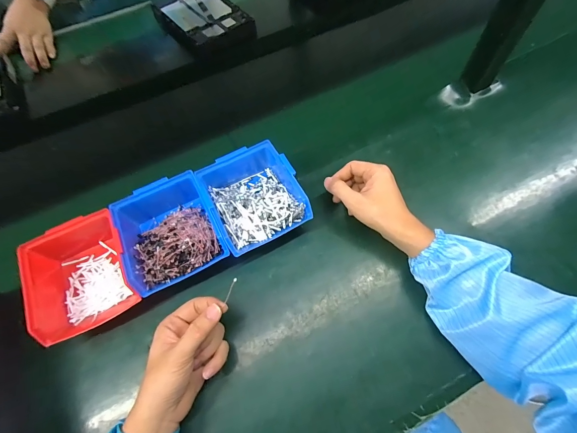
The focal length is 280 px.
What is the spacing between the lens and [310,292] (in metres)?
0.39

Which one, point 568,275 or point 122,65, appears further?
point 122,65

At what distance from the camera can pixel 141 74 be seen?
928 mm

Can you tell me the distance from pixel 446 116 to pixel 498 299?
13.51 inches

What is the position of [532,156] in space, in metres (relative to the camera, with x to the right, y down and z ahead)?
(0.398, -0.098, 0.464)

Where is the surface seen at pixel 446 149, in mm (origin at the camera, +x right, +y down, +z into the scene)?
(269, -113, 483)

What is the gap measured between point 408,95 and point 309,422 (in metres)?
0.56

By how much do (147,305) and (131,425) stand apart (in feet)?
0.51

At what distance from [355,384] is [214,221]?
10.42 inches

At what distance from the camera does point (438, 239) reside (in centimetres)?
34.7

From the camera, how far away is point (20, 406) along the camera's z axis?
0.31 m

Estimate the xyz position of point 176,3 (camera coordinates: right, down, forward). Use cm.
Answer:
(-27.0, -51.3, 68.3)

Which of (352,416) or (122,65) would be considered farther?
(122,65)

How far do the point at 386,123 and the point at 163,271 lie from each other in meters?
0.44

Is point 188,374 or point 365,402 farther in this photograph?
point 365,402

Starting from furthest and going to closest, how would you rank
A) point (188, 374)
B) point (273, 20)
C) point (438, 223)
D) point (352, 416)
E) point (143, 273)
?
point (273, 20)
point (438, 223)
point (143, 273)
point (352, 416)
point (188, 374)

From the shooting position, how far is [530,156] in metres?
0.46

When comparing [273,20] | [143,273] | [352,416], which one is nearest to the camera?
[352,416]

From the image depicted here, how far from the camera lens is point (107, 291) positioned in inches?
15.23

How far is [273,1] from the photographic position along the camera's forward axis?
2.632 feet

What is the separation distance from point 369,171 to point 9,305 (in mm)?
492

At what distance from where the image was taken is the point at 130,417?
0.927 feet

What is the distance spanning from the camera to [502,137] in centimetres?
49.0
